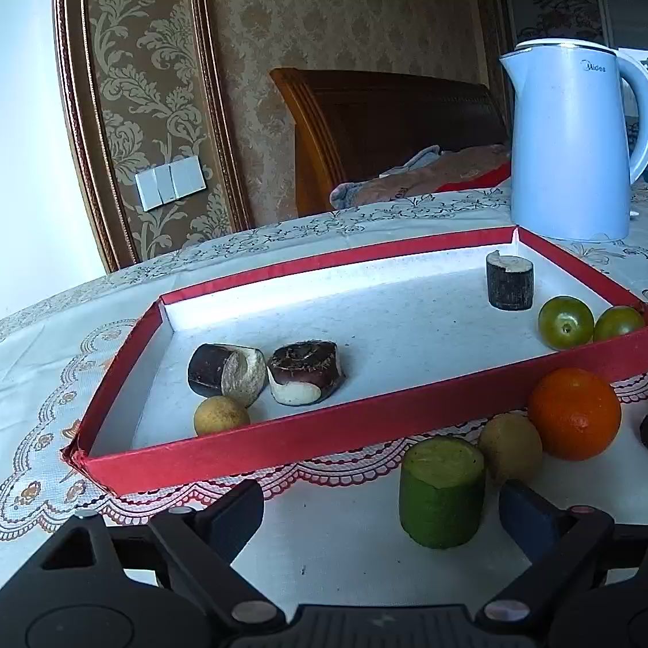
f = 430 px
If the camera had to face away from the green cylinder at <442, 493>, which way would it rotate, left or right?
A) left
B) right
A
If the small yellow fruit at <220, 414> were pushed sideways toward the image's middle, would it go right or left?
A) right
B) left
A
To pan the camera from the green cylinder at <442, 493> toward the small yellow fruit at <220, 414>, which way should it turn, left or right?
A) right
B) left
B
